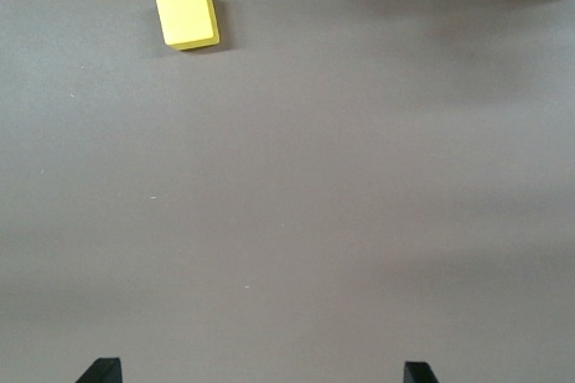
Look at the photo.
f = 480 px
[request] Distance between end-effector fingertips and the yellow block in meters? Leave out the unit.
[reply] 0.403
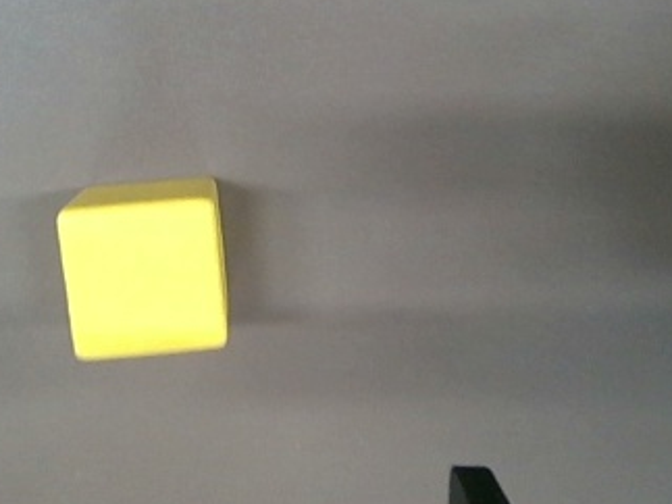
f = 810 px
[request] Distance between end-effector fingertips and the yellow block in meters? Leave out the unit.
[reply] 0.106
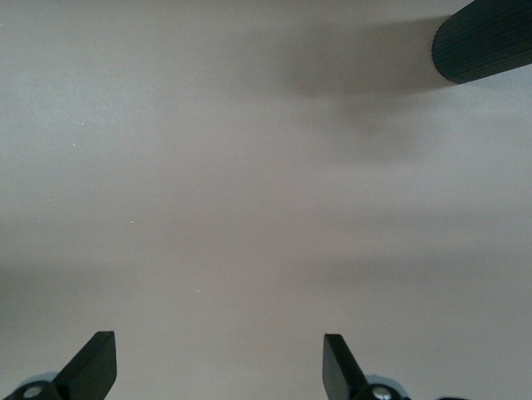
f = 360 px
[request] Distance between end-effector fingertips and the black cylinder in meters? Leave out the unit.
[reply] 0.427
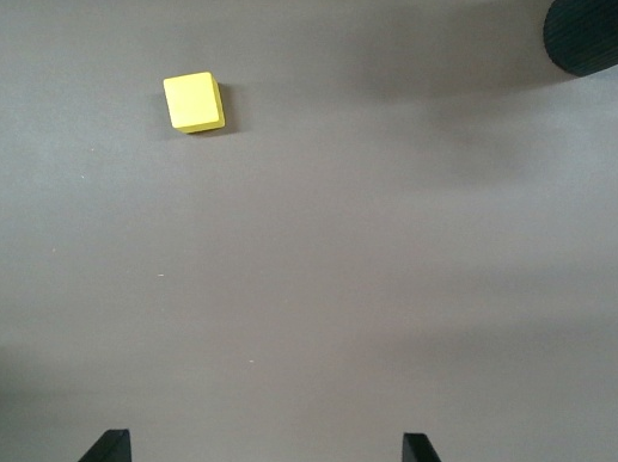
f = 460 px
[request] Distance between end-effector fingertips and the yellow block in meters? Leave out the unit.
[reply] 0.403
